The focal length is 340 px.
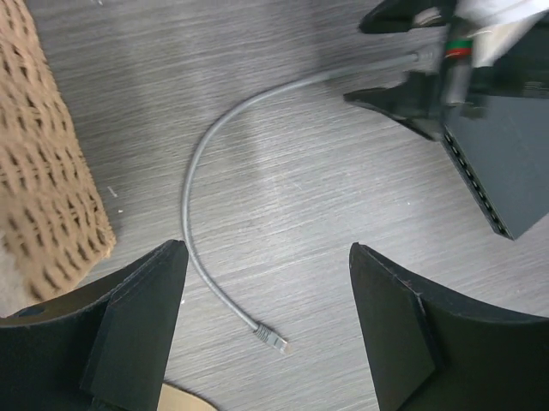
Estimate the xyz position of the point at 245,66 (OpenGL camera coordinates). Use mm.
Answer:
(-25, 118, -280)

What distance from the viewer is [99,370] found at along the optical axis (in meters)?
0.07

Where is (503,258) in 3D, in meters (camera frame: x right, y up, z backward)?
(0.257, -0.057, -0.376)

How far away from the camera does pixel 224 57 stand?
27.5 centimetres

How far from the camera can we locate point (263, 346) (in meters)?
0.35

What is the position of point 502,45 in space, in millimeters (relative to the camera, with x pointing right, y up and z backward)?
(108, 77, -159)

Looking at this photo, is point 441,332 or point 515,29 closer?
point 441,332

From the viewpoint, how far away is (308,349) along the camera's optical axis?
35.6cm

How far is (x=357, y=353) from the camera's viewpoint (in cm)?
36.9

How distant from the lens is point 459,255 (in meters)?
0.36

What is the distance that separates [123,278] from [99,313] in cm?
2.4

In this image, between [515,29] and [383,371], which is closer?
[383,371]

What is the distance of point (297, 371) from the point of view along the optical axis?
36.0 centimetres

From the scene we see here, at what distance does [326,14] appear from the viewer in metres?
0.28

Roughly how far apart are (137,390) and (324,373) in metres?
0.32

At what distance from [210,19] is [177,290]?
0.745 feet

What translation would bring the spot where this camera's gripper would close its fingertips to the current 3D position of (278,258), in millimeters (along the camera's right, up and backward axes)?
(6, -31, -176)

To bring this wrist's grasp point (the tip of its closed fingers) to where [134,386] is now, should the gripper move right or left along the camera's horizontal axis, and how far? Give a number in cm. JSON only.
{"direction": "left", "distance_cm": 3.6}

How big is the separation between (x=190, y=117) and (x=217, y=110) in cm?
2.3

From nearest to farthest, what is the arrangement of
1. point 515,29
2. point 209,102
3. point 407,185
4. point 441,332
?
point 441,332
point 515,29
point 209,102
point 407,185

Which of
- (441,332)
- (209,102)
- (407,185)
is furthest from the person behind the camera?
(407,185)

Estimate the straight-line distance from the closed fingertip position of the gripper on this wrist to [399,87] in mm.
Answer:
120

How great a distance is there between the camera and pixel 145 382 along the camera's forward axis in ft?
0.33

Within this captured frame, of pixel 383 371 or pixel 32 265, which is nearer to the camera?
pixel 383 371

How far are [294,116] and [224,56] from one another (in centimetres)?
7.7

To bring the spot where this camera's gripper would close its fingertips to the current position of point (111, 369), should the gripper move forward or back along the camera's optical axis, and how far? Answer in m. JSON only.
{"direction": "back", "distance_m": 0.070}
